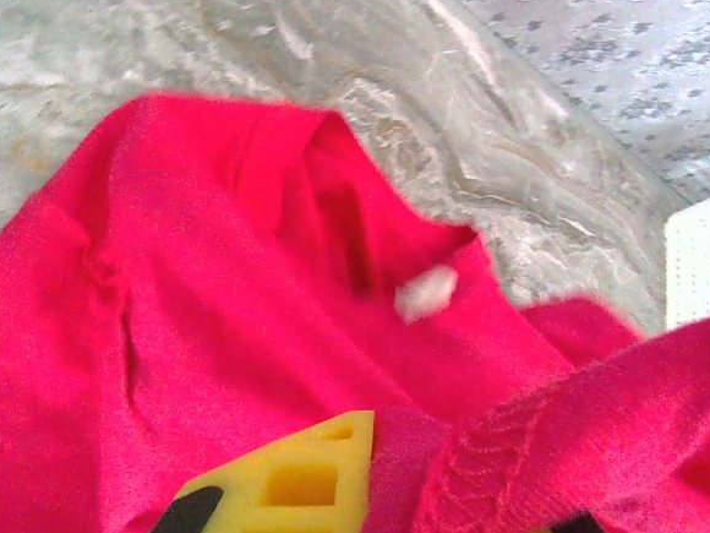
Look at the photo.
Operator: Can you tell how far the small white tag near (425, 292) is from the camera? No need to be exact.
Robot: 29 centimeters from the camera.
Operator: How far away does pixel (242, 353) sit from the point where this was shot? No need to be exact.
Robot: It's about 22 centimeters away.
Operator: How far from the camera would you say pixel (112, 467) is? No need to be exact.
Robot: 19 centimeters.
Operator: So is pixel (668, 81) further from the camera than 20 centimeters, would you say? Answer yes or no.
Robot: yes
